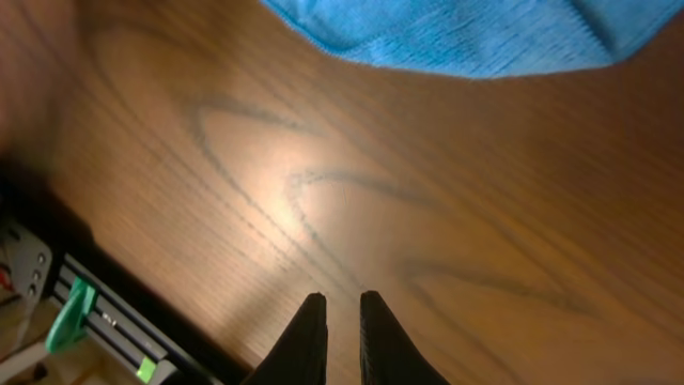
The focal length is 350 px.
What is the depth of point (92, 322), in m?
0.311
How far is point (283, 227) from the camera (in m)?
0.248
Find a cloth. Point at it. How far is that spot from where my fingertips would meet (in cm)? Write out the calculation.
Where the fingertips would meet: at (338, 318), depth: about 9.5 cm
Cloth: at (478, 39), depth: about 17.9 cm
Forward = object depth - fingertip depth = 17.9 - 9.5 = 8.4 cm
Right of the fingertips: about 7.2 cm
Down from the fingertips: about -11.3 cm
Straight-line distance = sqrt(forward^2 + right^2 + down^2) = sqrt(8.4^2 + 7.2^2 + (-11.3)^2) = 15.8 cm
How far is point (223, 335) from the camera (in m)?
0.285
